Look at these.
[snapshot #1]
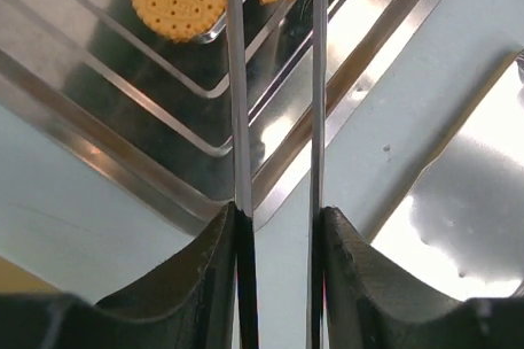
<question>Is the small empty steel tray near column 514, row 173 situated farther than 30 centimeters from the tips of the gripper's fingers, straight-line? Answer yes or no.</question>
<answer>No.</answer>
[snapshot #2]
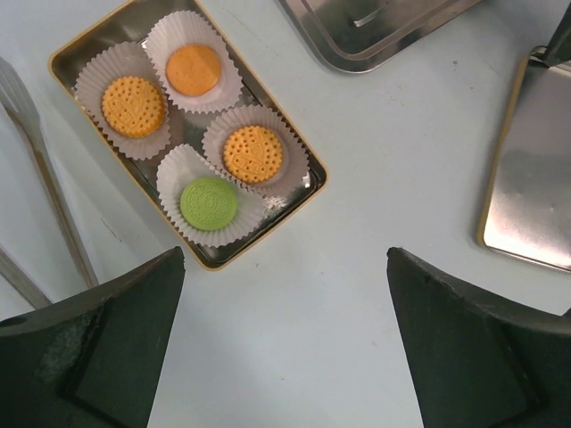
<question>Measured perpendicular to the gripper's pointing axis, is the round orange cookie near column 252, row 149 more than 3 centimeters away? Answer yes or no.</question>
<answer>Yes.</answer>
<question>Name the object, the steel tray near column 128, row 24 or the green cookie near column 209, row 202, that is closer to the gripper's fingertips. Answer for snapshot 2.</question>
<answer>The green cookie.</answer>
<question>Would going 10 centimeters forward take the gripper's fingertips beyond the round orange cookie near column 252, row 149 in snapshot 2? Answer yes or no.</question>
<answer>No.</answer>
